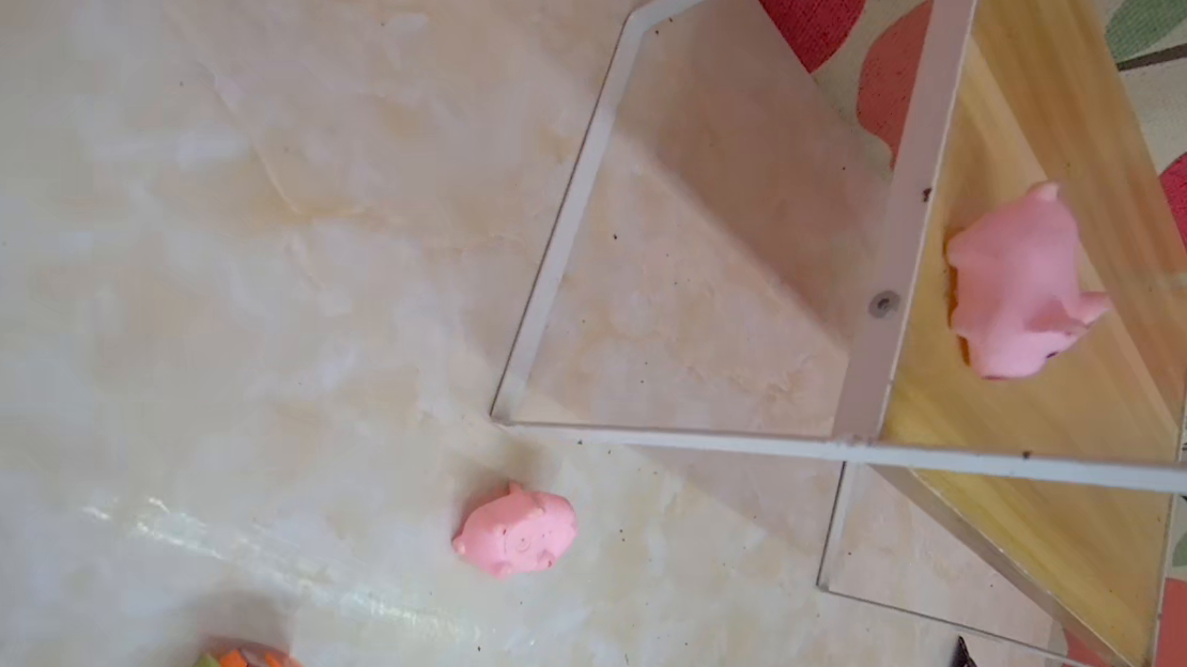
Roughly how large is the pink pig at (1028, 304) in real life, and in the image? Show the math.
True size: about 3.9 cm
Edge pixels: (986, 216), (1053, 355)
Size in the image = sqrt((1053 - 986)^2 + (355 - 216)^2) = 154 px
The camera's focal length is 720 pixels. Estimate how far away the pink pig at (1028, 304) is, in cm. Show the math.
Depth = focal length * true size / size in the image = 720 * 3.9 / 154 = 18.2 cm
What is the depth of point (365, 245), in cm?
27.6
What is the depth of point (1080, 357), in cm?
27.4
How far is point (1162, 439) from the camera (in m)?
0.349
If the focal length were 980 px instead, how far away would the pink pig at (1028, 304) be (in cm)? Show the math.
Depth = focal length * true size / size in the image = 980 * 3.9 / 154 = 24.8 cm
